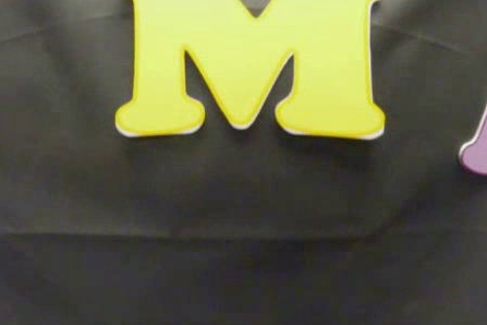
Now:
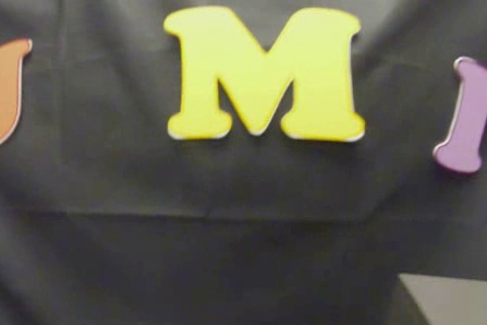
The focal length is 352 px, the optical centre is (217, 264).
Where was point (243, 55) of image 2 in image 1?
[222, 19]
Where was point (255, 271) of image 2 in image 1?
[236, 299]
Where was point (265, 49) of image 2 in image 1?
[253, 12]
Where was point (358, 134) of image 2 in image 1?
[377, 130]
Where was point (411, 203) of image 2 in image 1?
[428, 214]
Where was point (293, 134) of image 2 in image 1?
[291, 129]
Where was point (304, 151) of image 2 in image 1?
[304, 151]
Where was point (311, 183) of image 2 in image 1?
[310, 192]
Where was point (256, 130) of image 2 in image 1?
[240, 122]
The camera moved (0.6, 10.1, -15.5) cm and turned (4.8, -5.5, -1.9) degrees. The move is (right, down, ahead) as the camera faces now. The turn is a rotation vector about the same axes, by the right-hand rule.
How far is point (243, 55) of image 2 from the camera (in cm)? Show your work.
In image 1: (222, 19)
Lens distortion: too large to triangulate
Estimated depth: about 51.6 cm
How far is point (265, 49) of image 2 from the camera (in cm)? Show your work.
In image 1: (253, 12)
Lens distortion: too large to triangulate
Estimated depth: about 50.8 cm
